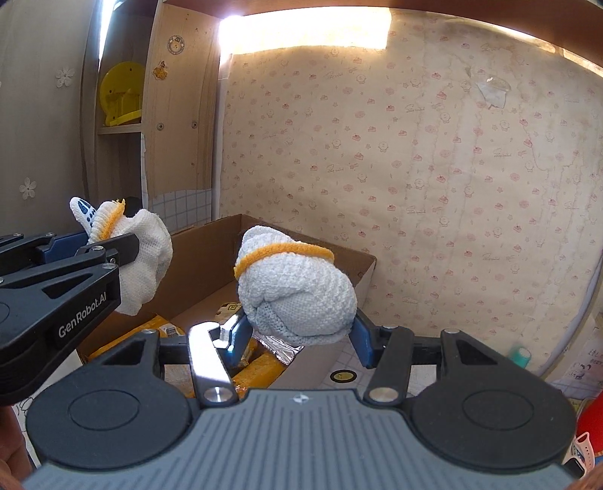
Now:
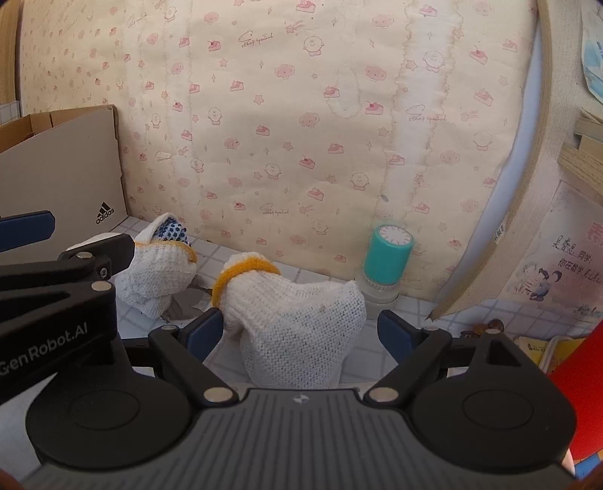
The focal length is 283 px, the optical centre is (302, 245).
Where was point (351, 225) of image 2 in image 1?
[503, 347]
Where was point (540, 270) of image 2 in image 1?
[581, 365]
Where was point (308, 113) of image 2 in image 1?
[503, 298]
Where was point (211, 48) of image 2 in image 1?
[466, 254]
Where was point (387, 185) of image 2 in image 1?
[525, 330]
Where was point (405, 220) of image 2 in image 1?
[528, 344]
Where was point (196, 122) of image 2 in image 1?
[444, 290]
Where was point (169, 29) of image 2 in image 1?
[441, 231]
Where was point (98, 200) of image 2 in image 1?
hidden
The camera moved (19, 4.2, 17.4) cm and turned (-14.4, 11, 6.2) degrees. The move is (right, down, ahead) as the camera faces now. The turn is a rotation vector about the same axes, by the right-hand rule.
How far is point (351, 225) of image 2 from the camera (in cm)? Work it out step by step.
Same point in image 1: (503, 347)
Lens distortion: too large to triangulate
Estimated depth ≈ 19.4 cm
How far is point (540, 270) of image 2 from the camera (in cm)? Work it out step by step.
Same point in image 1: (581, 365)
Lens distortion: too large to triangulate
Estimated depth ≈ 13.8 cm
